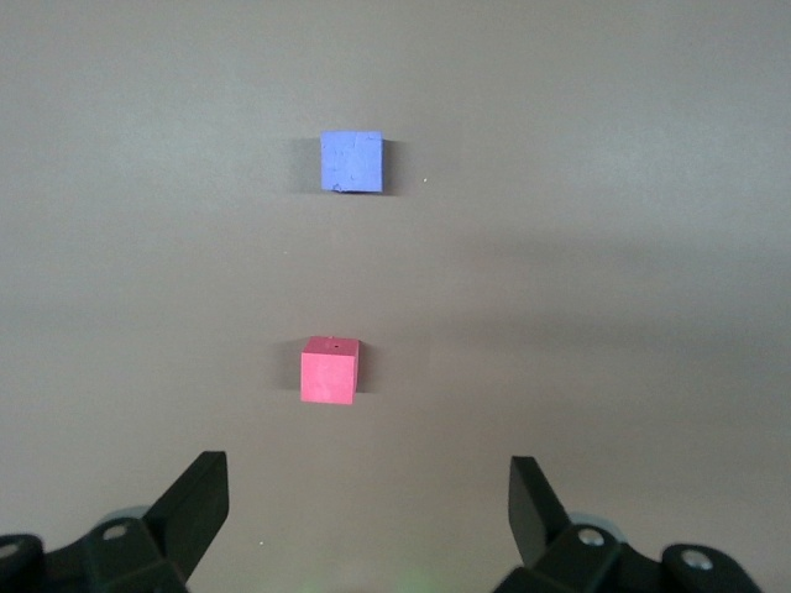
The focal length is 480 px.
the purple cube located at [350, 153] span across: 6 centimetres
the small matte pinkish-red foam-like cube located at [330, 357] span across: 6 centimetres
